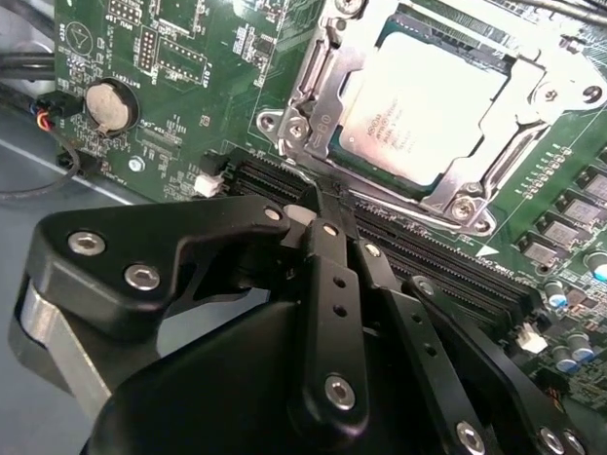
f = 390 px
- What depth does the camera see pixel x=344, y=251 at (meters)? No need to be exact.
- 0.11 meters
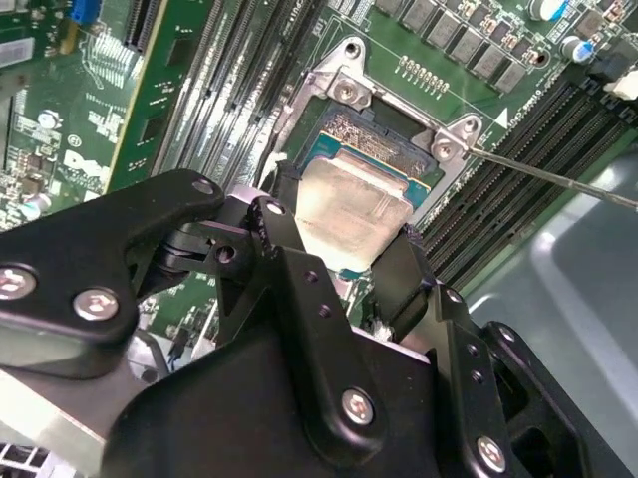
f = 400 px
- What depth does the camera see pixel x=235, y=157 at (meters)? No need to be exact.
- 0.17 meters
